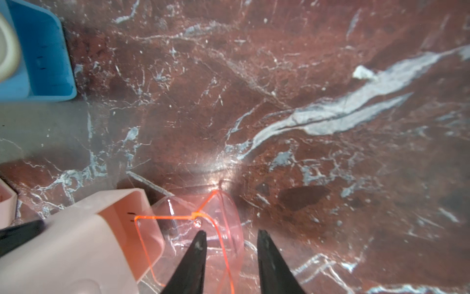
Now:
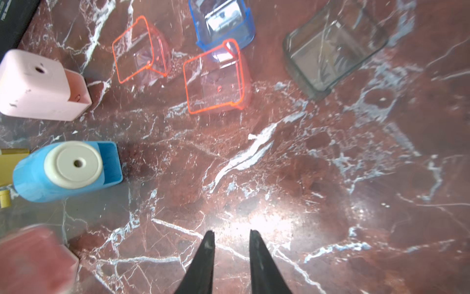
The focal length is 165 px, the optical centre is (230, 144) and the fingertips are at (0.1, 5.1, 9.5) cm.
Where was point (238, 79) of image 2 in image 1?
out of view
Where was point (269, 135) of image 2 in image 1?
[407, 79]
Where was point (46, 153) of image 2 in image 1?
out of view
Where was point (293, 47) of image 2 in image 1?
out of view
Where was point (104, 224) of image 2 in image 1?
[49, 158]
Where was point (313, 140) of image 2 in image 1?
out of view
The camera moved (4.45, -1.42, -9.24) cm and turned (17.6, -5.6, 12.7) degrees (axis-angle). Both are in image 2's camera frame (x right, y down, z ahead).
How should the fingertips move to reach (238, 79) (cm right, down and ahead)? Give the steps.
Same point in image 1: out of view, so can't triangulate
Depth ~ 17.9 cm
Right of the camera ~ 0.8 cm
Down from the camera ~ -6.6 cm
Offset = (right, down, depth) - fingertips = (0.8, -6.6, 17.9) - (0.1, 5.1, 9.5) = (0.7, -11.7, 8.4) cm
If I closed now, would that point be between the fingertips? no
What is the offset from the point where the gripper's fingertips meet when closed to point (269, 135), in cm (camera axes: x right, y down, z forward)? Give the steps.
Same point in image 1: (407, 79)
Lens distortion: small
Corrected for the turn = (407, 79) rotated by (-17.6, 5.6, -12.7) degrees = (409, 91)
Shift in x = 409 - 269 = 140 px
Pixels from centre = 409 - 230 = 179 px
Depth = (focal length * move right - pixels from centre * move ahead) / shift = (165 * 4.45 - 179 * (-9.24)) / 140 = (734.25 - (-1653.96)) / 140 = 2388.21 / 140 = 17.1 cm
Right of the camera = (x - centre x) * depth / focal length = (269 - 230) * 17.1 / 165 = 4.0 cm
Down from the camera = (y - centre y) * depth / focal length = (135 - 144) * 17.1 / 165 = -0.9 cm
Offset = (right, down, depth) - fingertips = (4.0, -0.9, 17.1) - (0.1, 5.1, 9.5) = (3.9, -6.0, 7.6) cm
If I closed now, would that point be between the fingertips? no
